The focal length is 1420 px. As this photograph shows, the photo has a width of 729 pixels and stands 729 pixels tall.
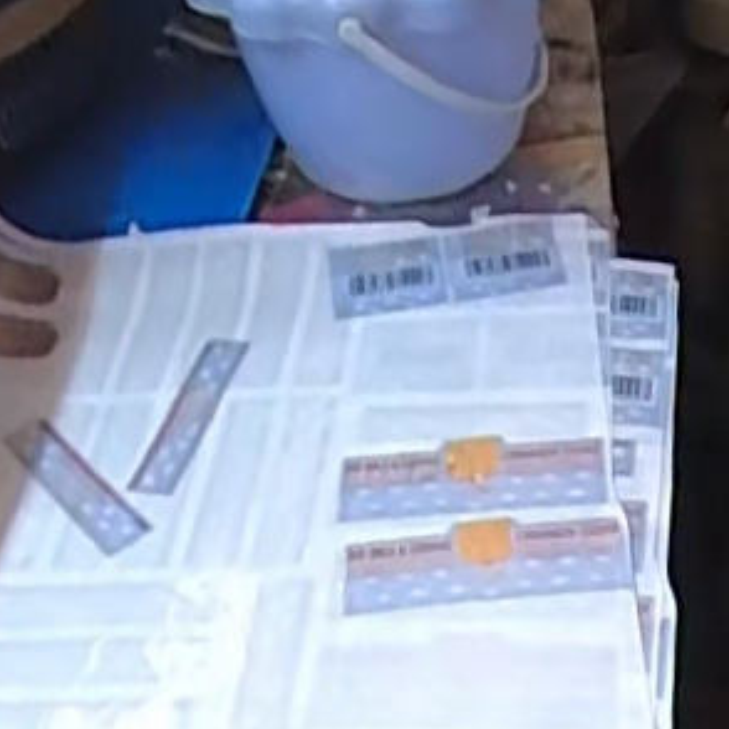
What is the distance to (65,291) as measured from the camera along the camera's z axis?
0.615m

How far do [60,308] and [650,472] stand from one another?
26.1 cm

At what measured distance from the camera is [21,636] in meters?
0.475

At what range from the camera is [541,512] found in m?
0.483

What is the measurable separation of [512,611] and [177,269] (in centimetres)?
24.0

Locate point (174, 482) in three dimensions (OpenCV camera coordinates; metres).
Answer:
(-0.069, 0.044, 0.527)

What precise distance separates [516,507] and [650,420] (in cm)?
6.5

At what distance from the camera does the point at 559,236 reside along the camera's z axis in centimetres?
60.1

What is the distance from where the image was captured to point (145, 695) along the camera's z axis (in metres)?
0.447

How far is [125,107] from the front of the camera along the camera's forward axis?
28.23 inches

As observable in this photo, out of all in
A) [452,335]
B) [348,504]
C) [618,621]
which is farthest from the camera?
[452,335]

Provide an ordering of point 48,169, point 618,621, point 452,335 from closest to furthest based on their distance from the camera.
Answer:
point 618,621 < point 452,335 < point 48,169

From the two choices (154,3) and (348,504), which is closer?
(348,504)

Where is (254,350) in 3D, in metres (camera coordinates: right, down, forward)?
(-0.043, -0.005, 0.573)

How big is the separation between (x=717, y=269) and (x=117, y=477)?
0.674 m

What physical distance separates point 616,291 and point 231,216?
0.172 m

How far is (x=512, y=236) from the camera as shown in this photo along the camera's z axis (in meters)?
0.606

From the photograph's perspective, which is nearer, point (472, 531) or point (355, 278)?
point (472, 531)

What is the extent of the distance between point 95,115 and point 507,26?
0.234 metres

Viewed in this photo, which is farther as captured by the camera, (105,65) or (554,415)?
(105,65)

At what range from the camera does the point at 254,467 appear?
526 mm

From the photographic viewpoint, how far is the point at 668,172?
1084 mm

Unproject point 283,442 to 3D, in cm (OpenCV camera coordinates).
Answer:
(-3.0, 2.9, 53.2)
